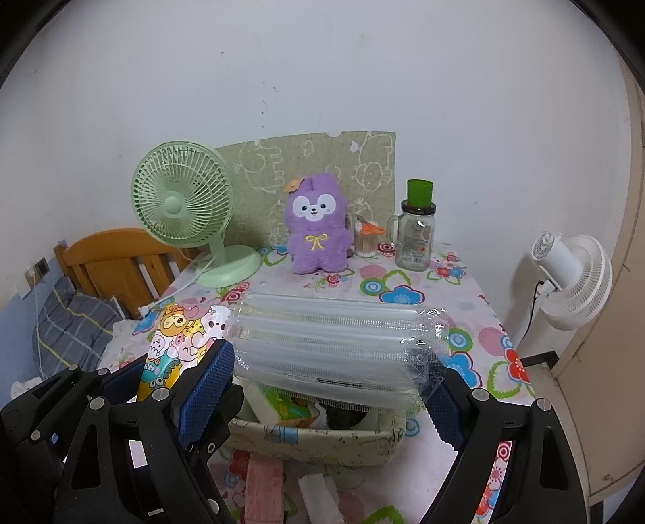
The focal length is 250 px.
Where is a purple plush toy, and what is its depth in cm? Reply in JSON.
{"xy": [317, 226], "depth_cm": 49.6}
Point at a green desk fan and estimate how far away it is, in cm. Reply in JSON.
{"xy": [186, 202], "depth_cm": 37.1}
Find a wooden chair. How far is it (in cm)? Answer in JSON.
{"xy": [121, 262], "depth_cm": 69.7}
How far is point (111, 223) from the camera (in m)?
0.638
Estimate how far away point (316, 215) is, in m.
0.499
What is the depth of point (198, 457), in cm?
6.5
